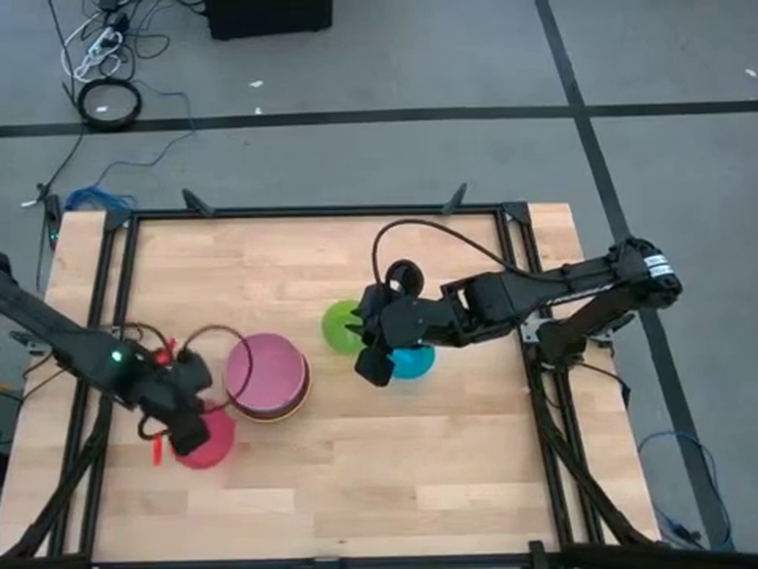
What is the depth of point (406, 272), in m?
0.76
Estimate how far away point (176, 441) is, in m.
0.78
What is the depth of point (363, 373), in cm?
71.0
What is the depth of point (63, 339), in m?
0.67
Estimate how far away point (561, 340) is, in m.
0.89
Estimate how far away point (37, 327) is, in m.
0.66
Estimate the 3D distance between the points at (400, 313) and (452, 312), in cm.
6.8
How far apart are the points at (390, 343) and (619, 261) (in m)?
0.32
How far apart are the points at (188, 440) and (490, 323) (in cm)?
48.1
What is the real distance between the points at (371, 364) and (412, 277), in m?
0.15
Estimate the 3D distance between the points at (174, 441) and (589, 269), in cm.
64.2
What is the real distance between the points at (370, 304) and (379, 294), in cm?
2.1
